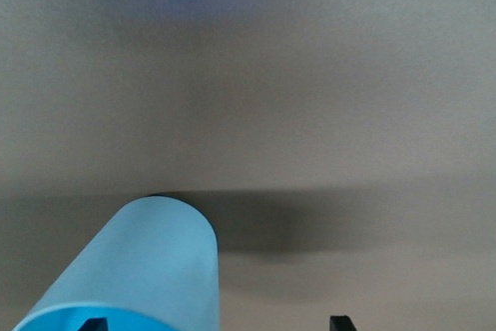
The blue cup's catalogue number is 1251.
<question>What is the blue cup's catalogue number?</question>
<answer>The blue cup's catalogue number is 1251.</answer>
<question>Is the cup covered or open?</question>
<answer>Open, with no lid</answer>
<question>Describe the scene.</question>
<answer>A light blue cup is at the lower left, partly cut off by the bottom of the photo, against a plain grey background. A dark shadow stretches to the right of it. Two dark gripper tips show at the bottom edge.</answer>
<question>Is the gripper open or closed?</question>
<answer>Open</answer>
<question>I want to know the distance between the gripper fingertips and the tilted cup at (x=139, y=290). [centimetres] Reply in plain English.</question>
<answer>From the end effector fingertips to the tilted cup at (x=139, y=290) it is 4.9 cm.</answer>
